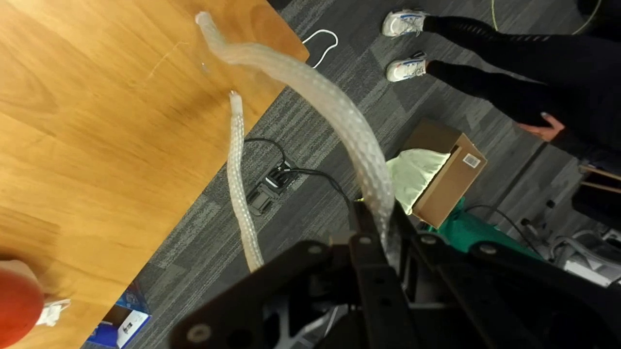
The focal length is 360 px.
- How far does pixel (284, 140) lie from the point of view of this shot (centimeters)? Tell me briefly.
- Looks like 148.6cm.
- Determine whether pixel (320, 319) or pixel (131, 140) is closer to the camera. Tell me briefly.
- Pixel (320, 319), by the look of it.
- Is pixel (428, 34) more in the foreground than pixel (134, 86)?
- Nope
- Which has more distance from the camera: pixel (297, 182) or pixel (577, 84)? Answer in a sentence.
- Pixel (297, 182) is more distant.
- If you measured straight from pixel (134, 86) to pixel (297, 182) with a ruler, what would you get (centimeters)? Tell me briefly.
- Roughly 131.7cm.
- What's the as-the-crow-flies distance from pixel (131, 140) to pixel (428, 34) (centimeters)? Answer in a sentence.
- It comes to 161.0cm.
